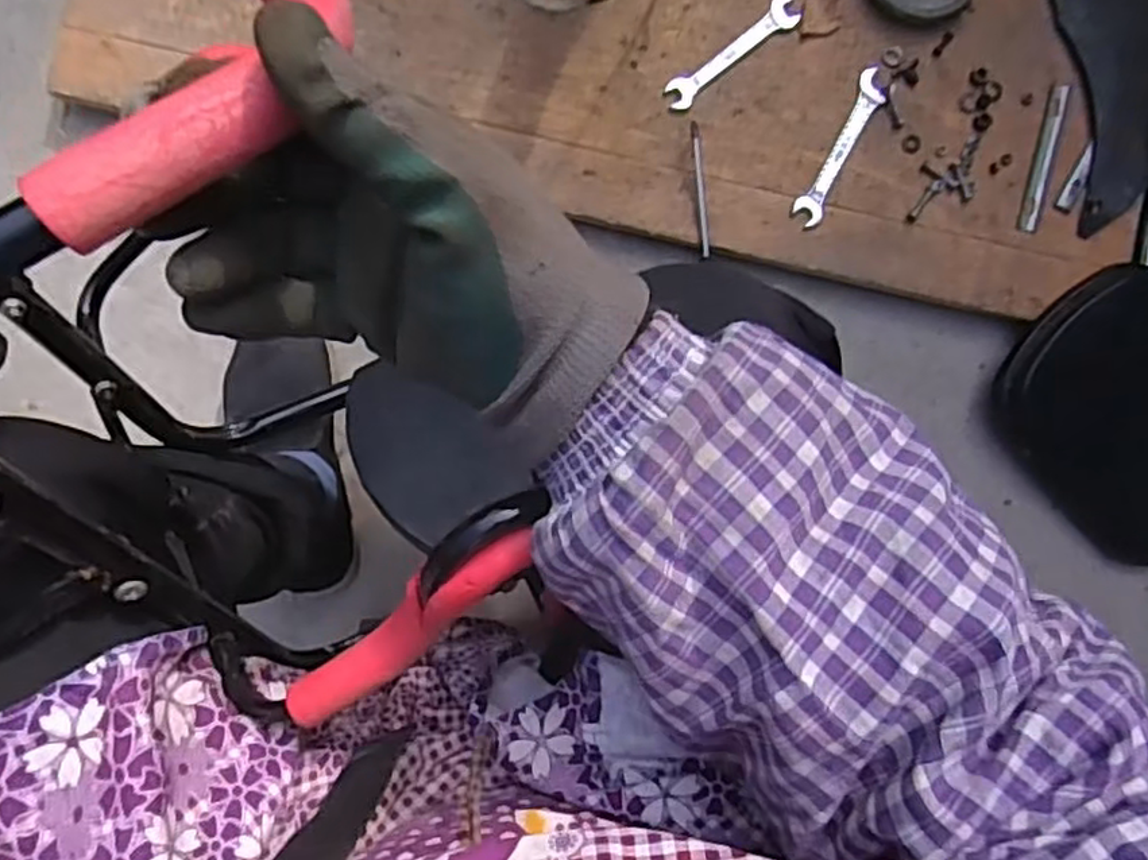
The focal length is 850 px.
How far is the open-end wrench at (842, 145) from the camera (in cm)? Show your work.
Edges: (881, 73), (801, 228)
Physical size across the view ≈ 16.1 cm
Apparent size = √((881 − 801)² + (228 − 73)²) = 174 px
Distance from the camera = focal length × physical size ÷ apparent size = 850 × 16.1 ÷ 174 = 78.6 cm
